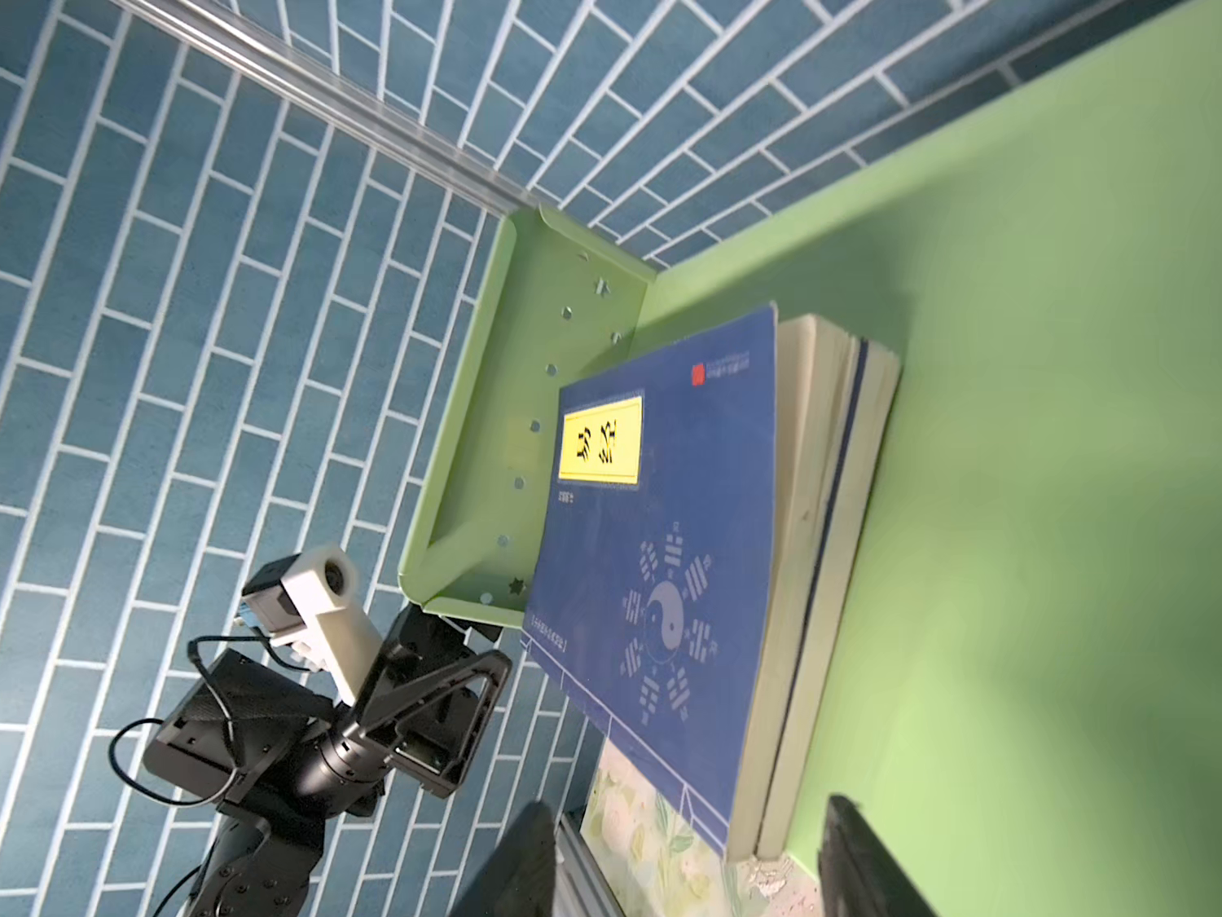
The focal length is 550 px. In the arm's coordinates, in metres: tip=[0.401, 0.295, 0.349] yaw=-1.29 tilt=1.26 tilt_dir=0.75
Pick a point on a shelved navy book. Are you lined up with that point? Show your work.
Shelved navy book: at (715, 443)
Where the gripper would land if it went straight down: (889, 837)
Offset right in the picture ≈ -0.009 m
Offset up in the picture ≈ 0.093 m
Picture right, in the arm's axes = (cos(yaw), sin(yaw)) = (cos(-1.29), sin(-1.29)) = (0.277, -0.961)
Picture up, in the arm's axes = (-sin(yaw), cos(yaw)) = (0.961, 0.277)
Move = offset right · picture right + offset up · picture up = -0.009 · (0.277, -0.961) + 0.093 · (0.961, 0.277) = (0.087, 0.034) m
New position = tip + move = (0.401, 0.295) + (0.087, 0.034) = (0.488, 0.329) m
Distance to move = √(0.087² + 0.034²) = 0.093 m
Lined up (within 0.02 m)? 0.093 ≥ 0.02, so no
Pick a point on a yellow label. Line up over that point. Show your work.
Yellow label: at (601, 433)
Where the gripper would land if it went straight down: (889, 837)
Offset right in the picture ≈ -0.082 m
Offset up in the picture ≈ 0.144 m
Picture right, in the arm's axes = (cos(yaw), sin(yaw)) = (cos(-1.29), sin(-1.29)) = (0.277, -0.961)
Picture up, in the arm's axes = (-sin(yaw), cos(yaw)) = (0.961, 0.277)
Move = offset right · picture right + offset up · picture up = -0.082 · (0.277, -0.961) + 0.144 · (0.961, 0.277) = (0.116, 0.119) m
New position = tip + move = (0.401, 0.295) + (0.116, 0.119) = (0.517, 0.414) m
Distance to move = √(0.116² + 0.119²) = 0.166 m
Already lined up (within 0.02 m)? 0.166 ≥ 0.02, so no
